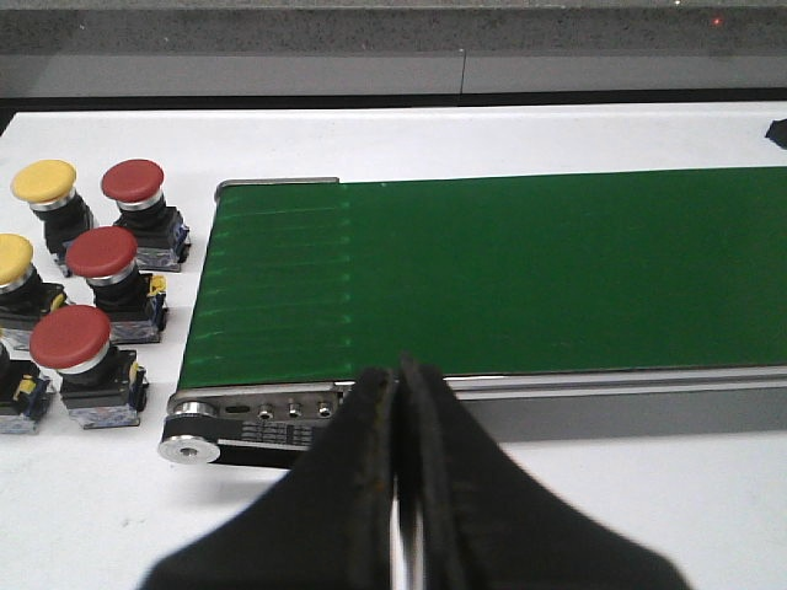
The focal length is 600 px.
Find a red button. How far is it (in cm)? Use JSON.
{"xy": [71, 334], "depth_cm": 30.5}
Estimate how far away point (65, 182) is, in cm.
38.3
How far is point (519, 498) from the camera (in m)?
0.066
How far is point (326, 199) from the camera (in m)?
0.381
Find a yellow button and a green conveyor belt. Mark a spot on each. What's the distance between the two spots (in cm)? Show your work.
Yellow button: at (44, 181), depth ≈ 38.2 cm
Green conveyor belt: at (627, 269), depth ≈ 34.1 cm
Offset across the image ≈ 35.5 cm
Depth offset = 38.2 - 34.1 = 4.1 cm
Total distance = √(offset across the image² + depth offset²) = √(35.5² + 4.1²) = 35.7 cm
